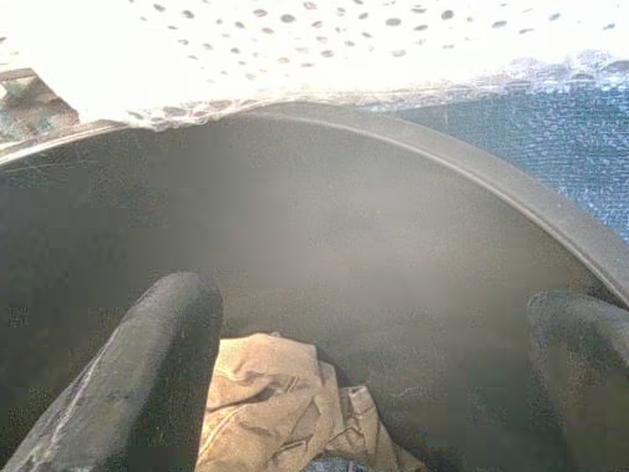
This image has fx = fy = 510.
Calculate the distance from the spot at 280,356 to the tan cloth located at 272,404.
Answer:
1.0 inches
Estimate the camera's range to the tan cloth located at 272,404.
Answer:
9.3 inches
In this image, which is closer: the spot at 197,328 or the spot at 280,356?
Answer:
the spot at 197,328
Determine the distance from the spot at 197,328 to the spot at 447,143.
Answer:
3.5 inches
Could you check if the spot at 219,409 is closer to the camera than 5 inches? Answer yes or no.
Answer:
no
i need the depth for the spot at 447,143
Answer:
5.6 inches
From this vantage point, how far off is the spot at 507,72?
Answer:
5.6 inches
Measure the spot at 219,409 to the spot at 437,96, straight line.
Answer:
6.6 inches
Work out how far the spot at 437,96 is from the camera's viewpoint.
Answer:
6.0 inches
